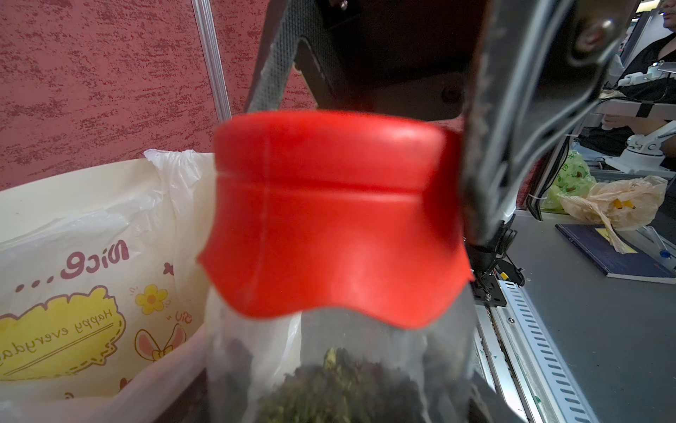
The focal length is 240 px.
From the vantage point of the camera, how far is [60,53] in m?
0.40

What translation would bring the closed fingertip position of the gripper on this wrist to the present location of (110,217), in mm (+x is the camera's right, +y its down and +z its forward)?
(-238, -43, 156)

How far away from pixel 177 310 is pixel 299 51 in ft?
1.16

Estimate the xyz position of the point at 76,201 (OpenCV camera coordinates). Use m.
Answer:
(-0.255, -0.008, 0.233)

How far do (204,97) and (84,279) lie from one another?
2.170 feet

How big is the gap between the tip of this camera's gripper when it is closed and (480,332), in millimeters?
449

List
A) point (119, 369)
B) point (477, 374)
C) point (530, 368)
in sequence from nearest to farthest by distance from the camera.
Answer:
point (477, 374)
point (119, 369)
point (530, 368)

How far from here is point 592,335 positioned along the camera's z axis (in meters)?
0.42

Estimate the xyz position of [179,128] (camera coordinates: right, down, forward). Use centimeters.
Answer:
(-42.8, -21.0, 65.1)

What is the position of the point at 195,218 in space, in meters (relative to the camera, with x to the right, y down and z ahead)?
(-0.168, 0.010, 0.286)

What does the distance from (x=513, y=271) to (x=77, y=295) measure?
725 millimetres

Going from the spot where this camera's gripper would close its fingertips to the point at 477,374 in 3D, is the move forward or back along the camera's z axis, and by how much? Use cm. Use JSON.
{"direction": "back", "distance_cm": 3.9}

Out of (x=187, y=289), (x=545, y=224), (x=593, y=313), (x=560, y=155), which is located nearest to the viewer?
(x=187, y=289)

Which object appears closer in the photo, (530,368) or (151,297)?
(151,297)

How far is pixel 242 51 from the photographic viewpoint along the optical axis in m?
0.72

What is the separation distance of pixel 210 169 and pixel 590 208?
935 millimetres

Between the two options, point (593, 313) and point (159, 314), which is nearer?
point (159, 314)

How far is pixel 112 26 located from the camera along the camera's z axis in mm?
468

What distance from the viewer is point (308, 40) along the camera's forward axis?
99 mm

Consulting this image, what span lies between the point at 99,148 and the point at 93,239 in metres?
0.35

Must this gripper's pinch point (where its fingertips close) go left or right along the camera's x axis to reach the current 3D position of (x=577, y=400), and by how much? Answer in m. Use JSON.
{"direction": "right", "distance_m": 0.348}

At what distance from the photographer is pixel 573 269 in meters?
0.55

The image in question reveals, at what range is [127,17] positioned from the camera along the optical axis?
0.49 metres

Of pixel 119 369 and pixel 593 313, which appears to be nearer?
pixel 119 369

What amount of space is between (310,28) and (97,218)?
0.932 feet

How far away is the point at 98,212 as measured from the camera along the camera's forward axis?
245mm

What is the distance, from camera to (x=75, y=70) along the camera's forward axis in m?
0.42
